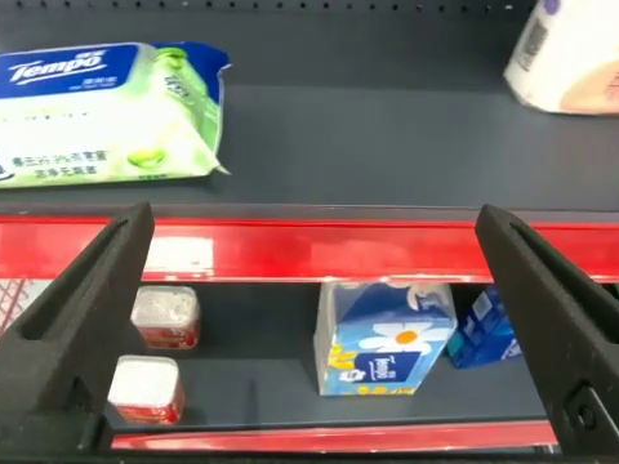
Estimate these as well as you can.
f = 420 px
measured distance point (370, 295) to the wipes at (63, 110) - 357 mm
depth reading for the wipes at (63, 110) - 224 mm
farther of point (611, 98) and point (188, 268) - point (611, 98)
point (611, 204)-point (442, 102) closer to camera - point (611, 204)
